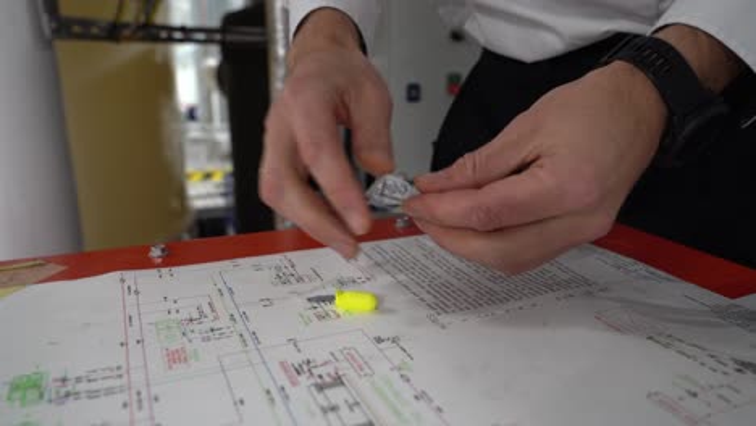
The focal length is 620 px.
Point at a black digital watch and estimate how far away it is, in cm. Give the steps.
Pixel: (677, 97)
Edges: (640, 36), (703, 150)
Apparent span = √((703 − 640)² + (150 − 36)²) = 130 px
Real span ≈ 6.5 cm
Distance = focal length × real span / apparent span = 620 × 6.5 / 130 = 31.0 cm
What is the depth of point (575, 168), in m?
0.289
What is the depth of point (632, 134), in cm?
30.0
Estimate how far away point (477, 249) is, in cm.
32.6
